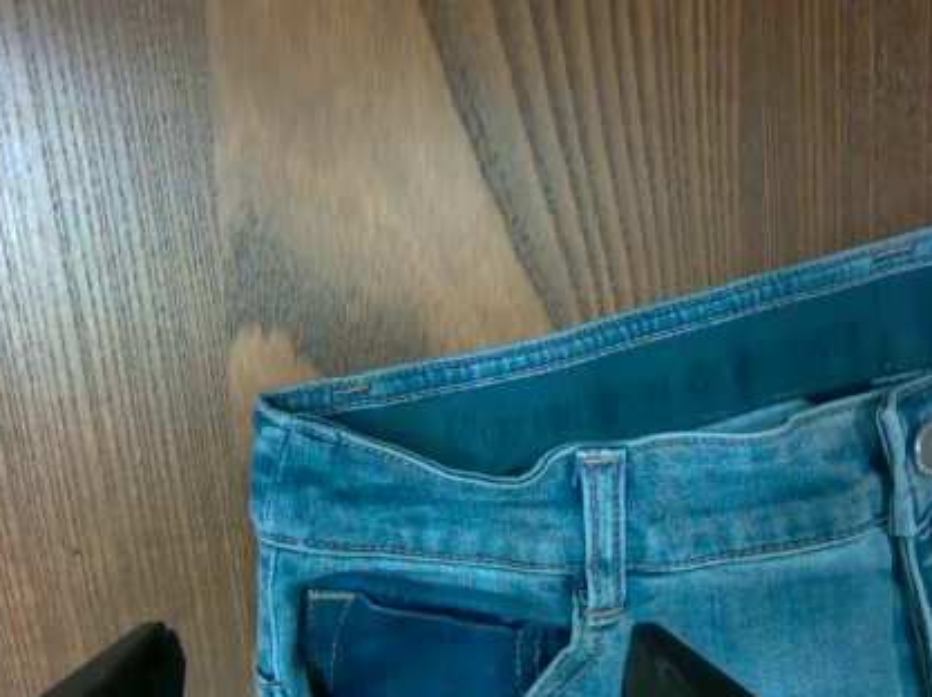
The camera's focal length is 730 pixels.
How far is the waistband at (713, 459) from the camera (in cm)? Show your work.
Real span ~ 7.6 cm
Endpoints: (673, 302), (738, 557)
Span in pixels = sqrt((738 - 673)**2 + (557 - 302)**2) = 263 px
Distance = focal length * real span / span in pixels = 730 * 7.6 / 263 = 21.1 cm
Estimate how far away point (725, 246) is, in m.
0.211
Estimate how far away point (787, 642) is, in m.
0.212
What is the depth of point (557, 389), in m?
0.211
